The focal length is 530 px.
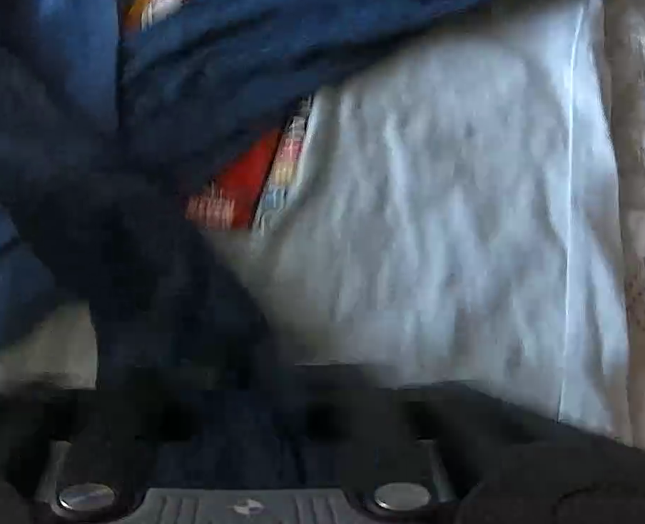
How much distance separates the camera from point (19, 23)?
0.259 meters

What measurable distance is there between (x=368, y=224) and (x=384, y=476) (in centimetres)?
13.7

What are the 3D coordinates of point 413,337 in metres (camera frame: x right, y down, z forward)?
(0.031, 0.026, 0.177)

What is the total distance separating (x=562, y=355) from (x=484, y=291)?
0.118 feet

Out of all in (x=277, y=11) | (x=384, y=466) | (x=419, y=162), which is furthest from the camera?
(x=277, y=11)

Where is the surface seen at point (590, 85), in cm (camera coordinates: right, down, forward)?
(11.9, -7.2, 20.1)

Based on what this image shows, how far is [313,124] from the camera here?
0.704ft

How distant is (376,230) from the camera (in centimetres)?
19.4

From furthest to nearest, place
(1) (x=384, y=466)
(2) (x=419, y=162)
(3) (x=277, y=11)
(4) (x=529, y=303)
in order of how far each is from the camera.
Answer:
(3) (x=277, y=11) → (2) (x=419, y=162) → (4) (x=529, y=303) → (1) (x=384, y=466)

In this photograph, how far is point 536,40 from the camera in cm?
21.4

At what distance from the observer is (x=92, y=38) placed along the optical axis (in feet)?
0.803

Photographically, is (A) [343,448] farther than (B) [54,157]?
No

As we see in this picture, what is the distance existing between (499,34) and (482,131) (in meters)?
0.056

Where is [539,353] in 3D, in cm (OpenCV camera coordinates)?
(7.4, 3.2, 16.8)

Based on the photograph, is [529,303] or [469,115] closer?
[529,303]

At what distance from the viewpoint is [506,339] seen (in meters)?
0.171

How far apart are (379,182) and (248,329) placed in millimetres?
78

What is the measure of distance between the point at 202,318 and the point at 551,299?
0.386 ft

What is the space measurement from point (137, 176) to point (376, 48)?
11.8 centimetres

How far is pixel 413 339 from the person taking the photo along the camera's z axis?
17.7cm

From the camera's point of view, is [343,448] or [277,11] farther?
[277,11]

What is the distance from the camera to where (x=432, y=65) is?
0.217m

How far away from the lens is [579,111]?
19.7cm
